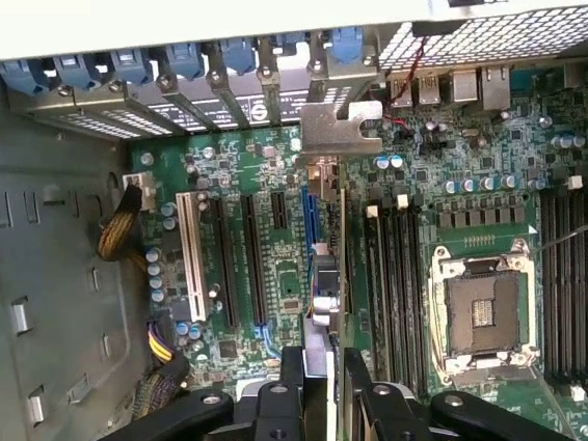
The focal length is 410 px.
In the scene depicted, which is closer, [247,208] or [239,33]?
[239,33]

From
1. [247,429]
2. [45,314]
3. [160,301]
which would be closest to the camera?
[247,429]

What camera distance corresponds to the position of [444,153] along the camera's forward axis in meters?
0.279

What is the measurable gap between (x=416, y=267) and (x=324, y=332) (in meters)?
0.151

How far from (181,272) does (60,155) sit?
11.1 centimetres

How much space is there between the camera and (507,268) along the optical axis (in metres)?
0.284

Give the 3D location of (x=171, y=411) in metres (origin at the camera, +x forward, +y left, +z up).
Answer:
(0.093, 0.028, -0.045)

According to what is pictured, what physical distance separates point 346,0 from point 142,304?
0.230 metres

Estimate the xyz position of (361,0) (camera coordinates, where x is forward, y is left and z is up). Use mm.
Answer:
(123, -20, 66)

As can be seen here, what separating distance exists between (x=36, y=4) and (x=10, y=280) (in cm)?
10.1

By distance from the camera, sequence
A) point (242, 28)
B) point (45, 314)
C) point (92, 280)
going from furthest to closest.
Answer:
point (92, 280)
point (45, 314)
point (242, 28)

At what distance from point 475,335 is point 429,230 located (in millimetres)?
82

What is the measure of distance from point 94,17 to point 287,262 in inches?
7.54

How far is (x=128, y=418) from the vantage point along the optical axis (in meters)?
0.243

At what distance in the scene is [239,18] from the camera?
0.123 m

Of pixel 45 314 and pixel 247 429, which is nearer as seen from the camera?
pixel 247 429

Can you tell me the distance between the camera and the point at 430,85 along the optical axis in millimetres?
259

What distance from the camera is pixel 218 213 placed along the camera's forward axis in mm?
269

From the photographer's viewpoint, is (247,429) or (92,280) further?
(92,280)

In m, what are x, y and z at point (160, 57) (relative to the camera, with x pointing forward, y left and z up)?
(0.159, 0.052, 0.063)

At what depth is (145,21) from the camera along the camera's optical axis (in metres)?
0.122

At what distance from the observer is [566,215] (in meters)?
0.282

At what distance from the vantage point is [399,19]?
124 millimetres
